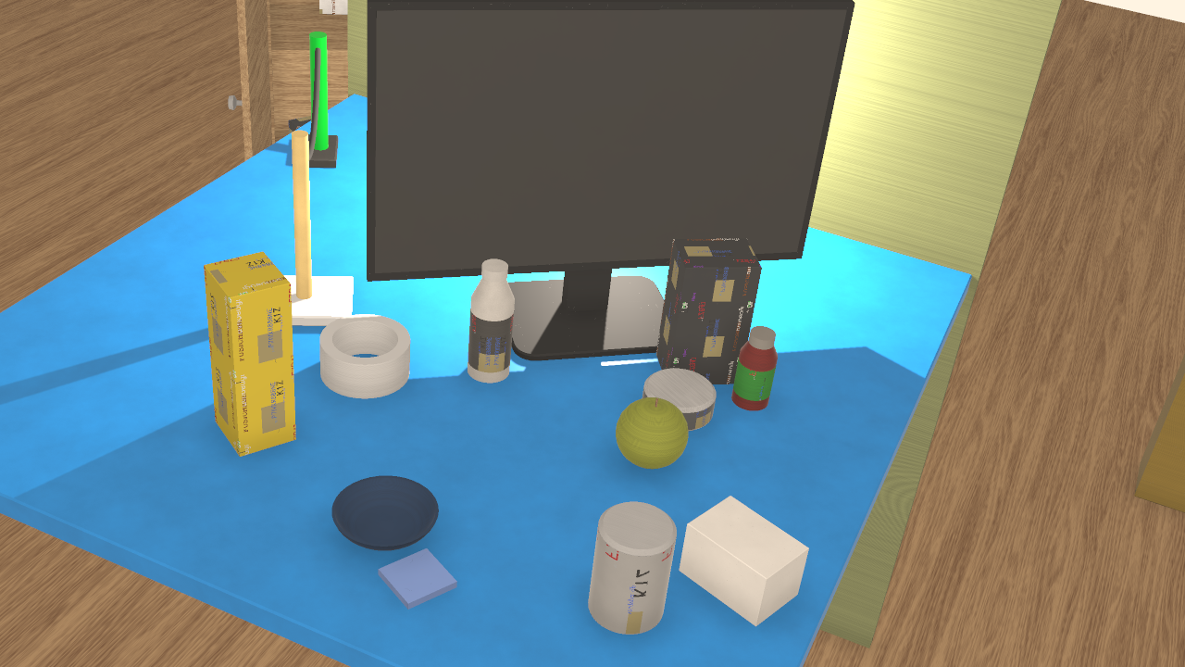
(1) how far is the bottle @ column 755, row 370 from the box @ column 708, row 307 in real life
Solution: around 0.09 m
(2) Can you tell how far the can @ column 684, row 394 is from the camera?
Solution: around 1.58 m
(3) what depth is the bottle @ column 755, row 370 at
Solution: around 1.59 m
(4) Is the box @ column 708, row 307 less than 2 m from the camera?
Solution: yep
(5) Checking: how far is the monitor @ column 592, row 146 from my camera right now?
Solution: around 1.61 m
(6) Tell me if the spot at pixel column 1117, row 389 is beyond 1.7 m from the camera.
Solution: yep
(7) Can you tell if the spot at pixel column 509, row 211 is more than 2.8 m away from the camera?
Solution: nope
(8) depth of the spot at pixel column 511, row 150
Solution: around 1.59 m
